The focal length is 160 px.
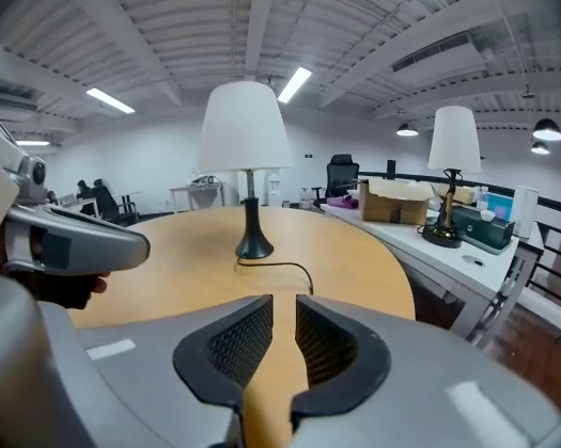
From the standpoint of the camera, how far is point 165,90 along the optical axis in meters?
2.125

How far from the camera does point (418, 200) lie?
435 millimetres

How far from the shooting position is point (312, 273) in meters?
0.307

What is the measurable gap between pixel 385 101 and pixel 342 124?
136.0 cm

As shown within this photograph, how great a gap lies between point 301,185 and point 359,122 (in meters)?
2.547

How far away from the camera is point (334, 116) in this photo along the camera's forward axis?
12.097ft

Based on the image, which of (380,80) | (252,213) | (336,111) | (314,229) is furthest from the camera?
(336,111)

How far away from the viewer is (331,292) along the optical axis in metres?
0.252

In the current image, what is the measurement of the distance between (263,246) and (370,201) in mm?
422

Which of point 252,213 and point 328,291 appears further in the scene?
point 252,213

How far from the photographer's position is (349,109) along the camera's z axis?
3.671 meters

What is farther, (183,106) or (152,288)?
(183,106)

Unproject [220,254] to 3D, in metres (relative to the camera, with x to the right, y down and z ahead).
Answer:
(-0.148, 0.076, 0.383)

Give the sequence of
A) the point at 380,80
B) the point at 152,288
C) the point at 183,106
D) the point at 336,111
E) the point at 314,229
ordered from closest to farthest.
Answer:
the point at 152,288 → the point at 314,229 → the point at 380,80 → the point at 183,106 → the point at 336,111

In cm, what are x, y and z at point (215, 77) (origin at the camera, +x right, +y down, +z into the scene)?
(-132.9, -295.0, 240.2)

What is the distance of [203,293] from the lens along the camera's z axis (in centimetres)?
25.0

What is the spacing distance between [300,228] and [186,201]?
378.8 cm

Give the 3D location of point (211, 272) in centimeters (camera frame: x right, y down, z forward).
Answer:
(-14.2, 10.1, 31.0)

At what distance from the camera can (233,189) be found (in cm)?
384.6

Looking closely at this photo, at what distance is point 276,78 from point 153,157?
324.5cm

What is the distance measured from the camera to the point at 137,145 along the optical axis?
2859 mm

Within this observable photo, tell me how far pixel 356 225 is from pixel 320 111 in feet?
13.998
